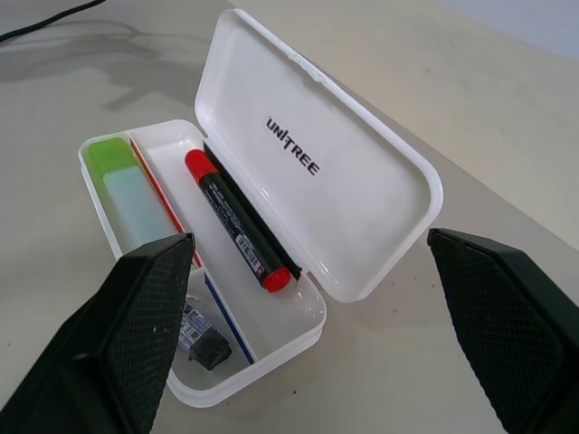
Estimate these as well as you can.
- How far away from the viewer does the point located at (x=122, y=180) sit? Round it.
- It's about 25 cm away.
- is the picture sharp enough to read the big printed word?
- Yes, the image is clear enough to read UNITREE.
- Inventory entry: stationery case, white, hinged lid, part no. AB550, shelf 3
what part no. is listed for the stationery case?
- The listed part no. is AB550.
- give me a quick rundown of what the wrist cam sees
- An open white case with UNITREE printed inside the lid sits on a pale surface between two black gripper fingers. It holds a black marker with red ends, a pale item with a green end, and a small dark-ended item with a label. Part of a black cable shows at the top left.
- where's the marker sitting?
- It's inside the open white case, in the compartment next to the lid.
